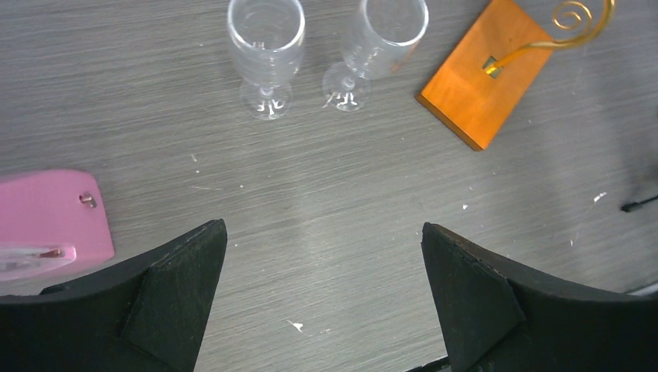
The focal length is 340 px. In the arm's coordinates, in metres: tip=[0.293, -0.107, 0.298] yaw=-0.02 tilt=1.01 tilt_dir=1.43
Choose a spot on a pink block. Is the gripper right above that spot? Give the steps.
Pink block: pixel (56, 239)
Spot straight below the gripper: (285, 228)
Offset right in the image ≈ -0.212 m
Offset up in the image ≈ -0.009 m
Image right, in the arm's axes = (cos(yaw), sin(yaw)) = (cos(-0.02), sin(-0.02)) = (1.000, -0.020)
Image up, in the arm's axes = (-sin(yaw), cos(yaw)) = (0.020, 1.000)
Move = offset right × image right + offset up × image up = -0.212 × (1.000, -0.020) + (-0.009) × (0.020, 1.000) = (-0.212, -0.005) m
Goal = tip + move = (0.293, -0.107) + (-0.212, -0.005) = (0.081, -0.112) m
Distance to move = √((-0.212)² + (-0.005)²) = 0.212 m
Lined up (within 0.02 m)? 0.212 ≥ 0.02, so no
